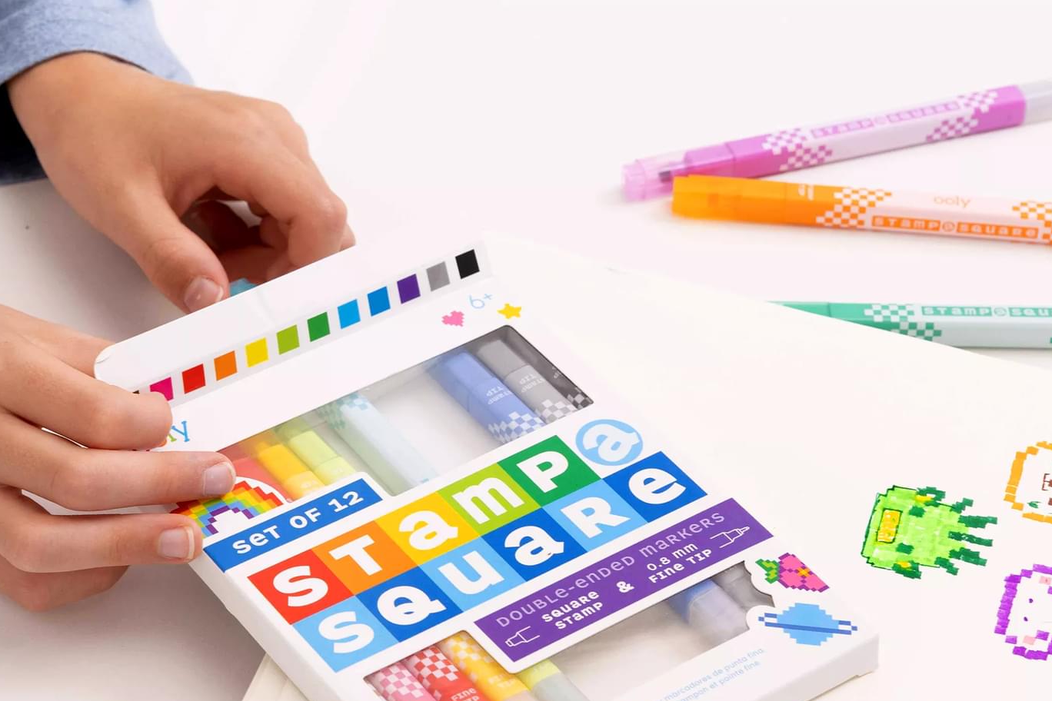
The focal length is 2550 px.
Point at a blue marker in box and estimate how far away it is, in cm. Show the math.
Position in the image: (483, 397)
Edge pixels: (434, 358), (534, 432)
Span in the image = √((534 − 434)² + (432 − 358)²) = 124 px
Physical span ≈ 3.0 cm
Depth = focal length × physical span / span in the image = 2550 × 3.0 / 124 = 61.7 cm
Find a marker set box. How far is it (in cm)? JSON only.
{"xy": [480, 541], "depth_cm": 58.7}
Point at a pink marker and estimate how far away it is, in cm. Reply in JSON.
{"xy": [866, 132], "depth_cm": 72.5}
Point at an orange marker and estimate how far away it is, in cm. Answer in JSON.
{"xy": [933, 214], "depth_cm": 70.1}
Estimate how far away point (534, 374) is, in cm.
62.7
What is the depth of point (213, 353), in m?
0.618
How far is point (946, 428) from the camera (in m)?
0.633
